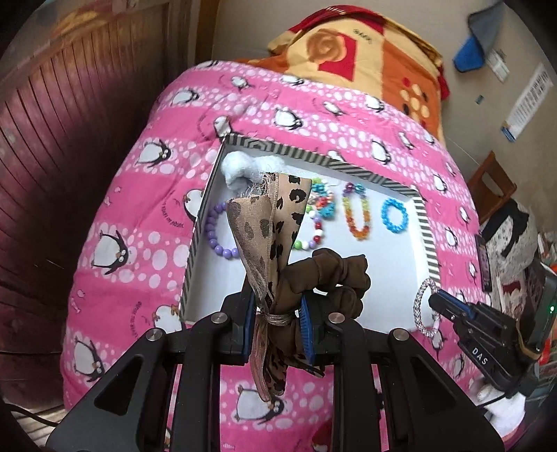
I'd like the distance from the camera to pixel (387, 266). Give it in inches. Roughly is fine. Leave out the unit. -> 11
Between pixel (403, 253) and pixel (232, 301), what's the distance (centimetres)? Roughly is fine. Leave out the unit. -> 30
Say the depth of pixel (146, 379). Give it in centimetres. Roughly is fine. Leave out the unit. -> 4
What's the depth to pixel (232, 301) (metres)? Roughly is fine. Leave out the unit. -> 0.09
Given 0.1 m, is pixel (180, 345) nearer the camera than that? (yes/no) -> Yes.
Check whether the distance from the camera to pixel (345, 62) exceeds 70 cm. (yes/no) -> No.
